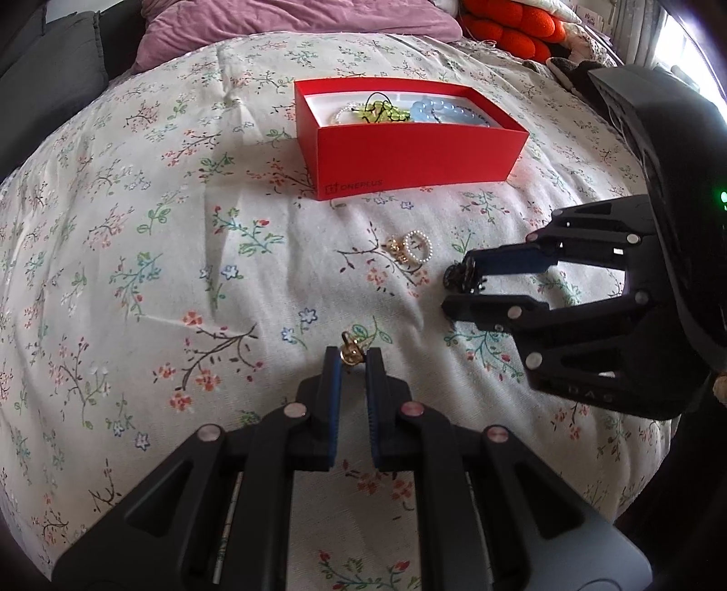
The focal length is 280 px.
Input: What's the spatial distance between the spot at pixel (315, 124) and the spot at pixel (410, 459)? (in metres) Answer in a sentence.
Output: The spot at pixel (410, 459) lies at a distance from the spot at pixel (315, 124) of about 0.166 m.
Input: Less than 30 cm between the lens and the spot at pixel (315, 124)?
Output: Yes
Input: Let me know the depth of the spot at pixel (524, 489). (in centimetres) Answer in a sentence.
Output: The camera is separated from the spot at pixel (524, 489) by 4.7 cm.
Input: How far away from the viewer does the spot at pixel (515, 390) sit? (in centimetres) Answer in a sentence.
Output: Looking through the camera, the spot at pixel (515, 390) is about 12.3 cm away.
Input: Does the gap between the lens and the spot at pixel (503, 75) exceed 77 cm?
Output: No
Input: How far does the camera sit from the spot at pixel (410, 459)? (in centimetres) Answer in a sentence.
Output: Along the camera's viewing axis, the spot at pixel (410, 459) is 6.5 cm out.
